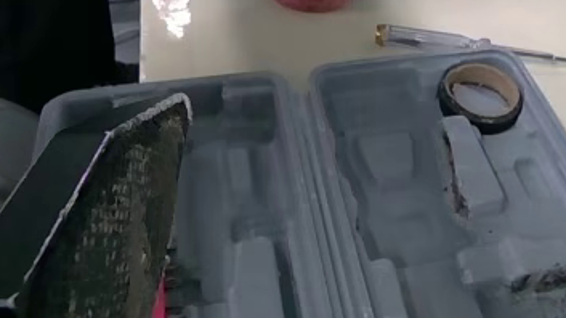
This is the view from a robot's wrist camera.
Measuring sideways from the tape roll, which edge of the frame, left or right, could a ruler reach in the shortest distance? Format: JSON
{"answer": "right"}
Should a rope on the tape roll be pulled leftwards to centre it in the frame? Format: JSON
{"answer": "yes"}
